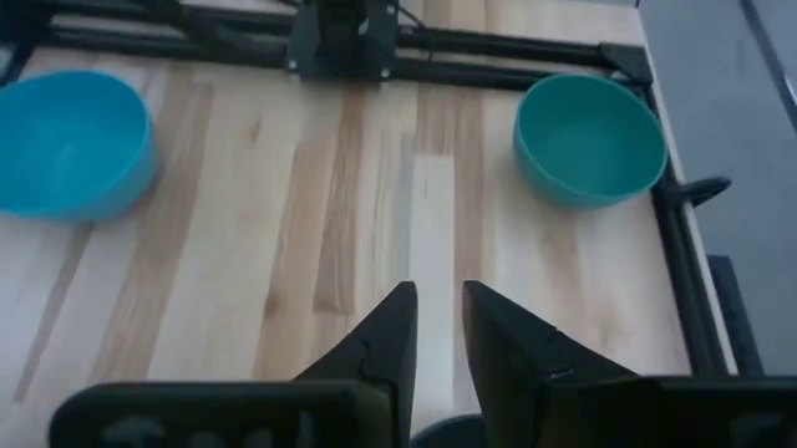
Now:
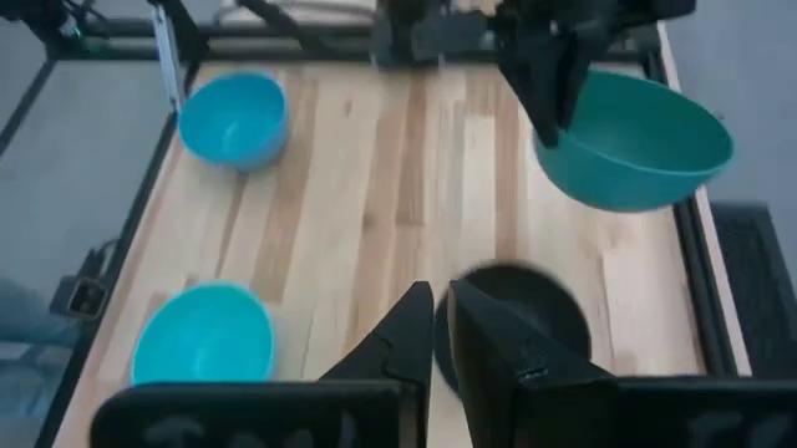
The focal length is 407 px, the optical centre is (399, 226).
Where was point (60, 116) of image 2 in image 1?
out of view
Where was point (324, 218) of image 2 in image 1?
[207, 297]
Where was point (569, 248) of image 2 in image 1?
hidden
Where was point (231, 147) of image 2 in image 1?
[66, 181]
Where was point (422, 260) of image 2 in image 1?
hidden
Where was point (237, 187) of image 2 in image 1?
[73, 244]
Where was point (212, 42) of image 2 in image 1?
[55, 20]
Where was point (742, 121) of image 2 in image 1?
[676, 150]
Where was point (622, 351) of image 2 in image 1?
out of view
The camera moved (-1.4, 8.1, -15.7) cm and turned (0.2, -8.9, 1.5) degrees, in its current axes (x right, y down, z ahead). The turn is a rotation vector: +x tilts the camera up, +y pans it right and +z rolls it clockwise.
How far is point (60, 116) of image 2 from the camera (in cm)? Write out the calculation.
Match in image 1: out of view, so can't triangulate
Estimated depth ≈ 170.2 cm
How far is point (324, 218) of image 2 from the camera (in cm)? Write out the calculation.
Match in image 1: (207, 297)
Lens distortion: small
With the camera's turn undone = (207, 297) rotated by (-0.2, 8.9, -1.5) degrees = (281, 298)
Shift in y = 298 - 218 = 80 px
Pixels from centre = 298 - 226 = 72 px
Depth = (focal length * move down - pixels from centre * move ahead) / shift = (407 * 8.1 - 72 * (-15.7)) / 80 = (3296.7 - (-1130.4)) / 80 = 4427.1 / 80 = 55.3 cm
